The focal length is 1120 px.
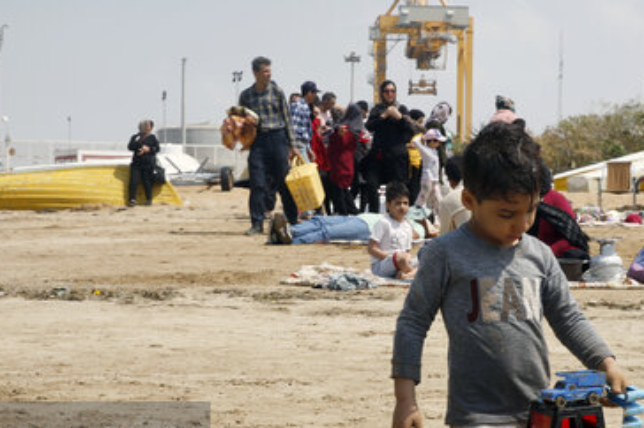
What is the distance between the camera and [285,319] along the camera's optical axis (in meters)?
7.76

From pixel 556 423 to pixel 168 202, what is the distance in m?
21.5

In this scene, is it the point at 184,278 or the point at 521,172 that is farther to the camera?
the point at 184,278

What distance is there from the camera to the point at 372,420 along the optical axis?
15.3 feet

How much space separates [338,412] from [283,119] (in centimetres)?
956

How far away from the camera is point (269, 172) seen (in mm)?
14449

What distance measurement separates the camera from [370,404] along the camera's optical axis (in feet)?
16.3

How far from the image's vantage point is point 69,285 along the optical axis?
949 centimetres

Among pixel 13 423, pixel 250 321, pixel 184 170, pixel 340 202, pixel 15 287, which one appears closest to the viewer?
pixel 13 423

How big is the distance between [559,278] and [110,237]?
12.1m

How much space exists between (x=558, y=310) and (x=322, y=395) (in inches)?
78.4

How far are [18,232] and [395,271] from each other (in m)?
7.66

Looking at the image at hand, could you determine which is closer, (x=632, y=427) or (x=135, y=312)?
(x=632, y=427)

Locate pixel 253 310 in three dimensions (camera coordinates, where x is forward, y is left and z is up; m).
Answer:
(8.18, 0.49, -0.70)

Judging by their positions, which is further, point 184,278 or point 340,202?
point 340,202

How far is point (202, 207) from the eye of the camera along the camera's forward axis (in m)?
23.7

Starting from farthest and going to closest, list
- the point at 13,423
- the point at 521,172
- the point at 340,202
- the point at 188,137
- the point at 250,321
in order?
the point at 188,137 → the point at 340,202 → the point at 250,321 → the point at 13,423 → the point at 521,172

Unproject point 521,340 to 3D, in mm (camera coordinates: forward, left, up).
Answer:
(3326, -595, -378)

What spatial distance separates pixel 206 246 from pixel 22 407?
849 centimetres

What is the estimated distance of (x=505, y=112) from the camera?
9.25 metres

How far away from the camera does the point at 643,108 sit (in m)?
55.4

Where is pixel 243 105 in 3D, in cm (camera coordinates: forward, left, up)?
(1406, 98, 135)

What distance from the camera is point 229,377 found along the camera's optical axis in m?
5.66
